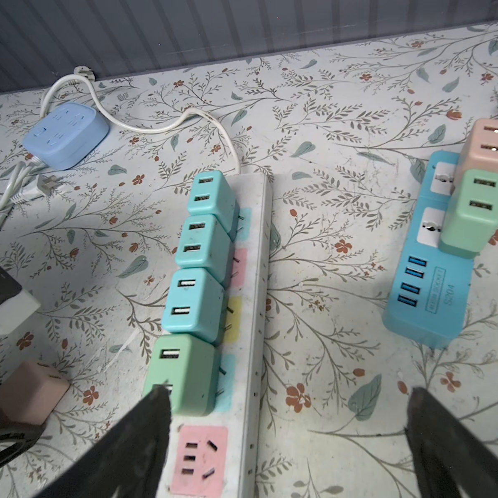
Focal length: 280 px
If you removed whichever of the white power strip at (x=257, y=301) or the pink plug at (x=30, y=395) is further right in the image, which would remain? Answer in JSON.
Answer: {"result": "the pink plug"}
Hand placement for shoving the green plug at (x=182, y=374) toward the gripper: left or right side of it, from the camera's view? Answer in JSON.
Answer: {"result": "left"}
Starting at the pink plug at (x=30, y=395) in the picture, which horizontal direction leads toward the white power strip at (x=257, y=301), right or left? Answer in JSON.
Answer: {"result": "right"}
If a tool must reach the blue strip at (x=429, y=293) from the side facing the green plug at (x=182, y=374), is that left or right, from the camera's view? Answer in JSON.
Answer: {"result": "left"}
